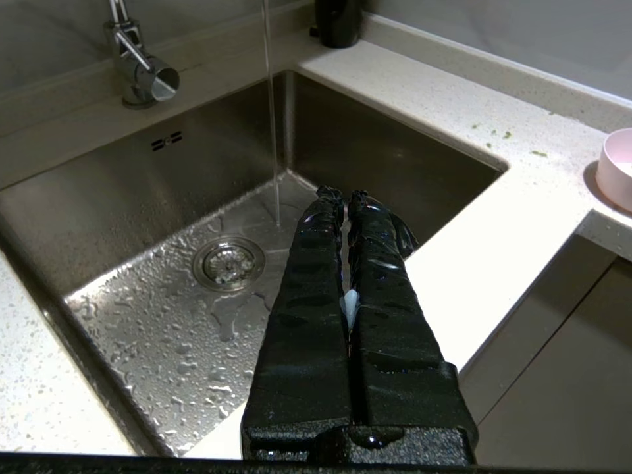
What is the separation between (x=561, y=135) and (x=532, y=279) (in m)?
0.28

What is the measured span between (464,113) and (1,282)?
60.9 centimetres

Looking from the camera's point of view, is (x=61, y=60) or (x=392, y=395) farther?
(x=61, y=60)

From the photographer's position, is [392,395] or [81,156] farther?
[81,156]

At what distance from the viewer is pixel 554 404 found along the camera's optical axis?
0.72 metres

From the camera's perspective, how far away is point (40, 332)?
0.36 metres

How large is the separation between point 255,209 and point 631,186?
554 mm

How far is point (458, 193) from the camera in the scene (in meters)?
0.63

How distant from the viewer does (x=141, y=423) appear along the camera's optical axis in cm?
51.8

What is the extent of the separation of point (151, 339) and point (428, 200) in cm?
45.7

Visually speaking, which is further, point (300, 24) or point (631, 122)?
point (300, 24)

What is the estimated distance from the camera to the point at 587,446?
0.71 meters

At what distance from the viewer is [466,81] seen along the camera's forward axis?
70.9 centimetres

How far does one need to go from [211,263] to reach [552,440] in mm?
658

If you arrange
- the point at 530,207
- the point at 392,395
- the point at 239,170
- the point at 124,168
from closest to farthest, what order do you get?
the point at 392,395 < the point at 530,207 < the point at 124,168 < the point at 239,170

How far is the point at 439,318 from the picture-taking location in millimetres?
389

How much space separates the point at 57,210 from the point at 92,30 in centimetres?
25.4

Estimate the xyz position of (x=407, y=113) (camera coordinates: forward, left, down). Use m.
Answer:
(0.639, -0.132, -0.179)

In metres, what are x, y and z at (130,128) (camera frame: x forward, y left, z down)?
(0.597, 0.259, -0.151)

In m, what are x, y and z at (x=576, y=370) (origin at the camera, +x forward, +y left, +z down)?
(0.653, -0.384, 0.198)

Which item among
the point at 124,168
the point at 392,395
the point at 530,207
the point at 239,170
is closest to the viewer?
the point at 392,395

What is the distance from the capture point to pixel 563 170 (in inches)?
21.76

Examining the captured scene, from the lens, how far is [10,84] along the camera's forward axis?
1.816 feet
